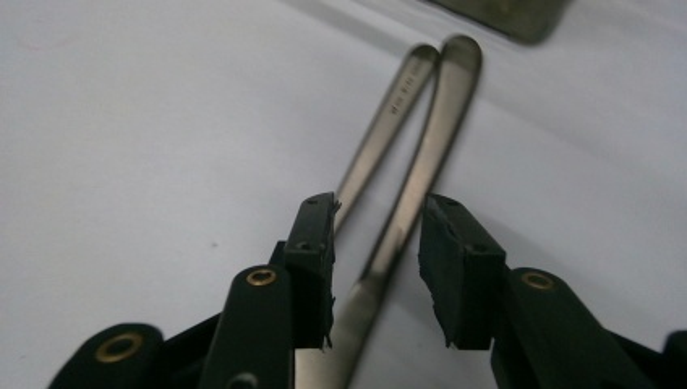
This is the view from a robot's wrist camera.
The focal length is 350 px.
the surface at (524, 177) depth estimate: 0.131 metres.
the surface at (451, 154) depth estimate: 0.136 metres.
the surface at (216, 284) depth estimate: 0.129 metres.
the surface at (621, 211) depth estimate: 0.126 metres.
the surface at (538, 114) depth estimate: 0.138 metres.
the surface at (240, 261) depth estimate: 0.130 metres.
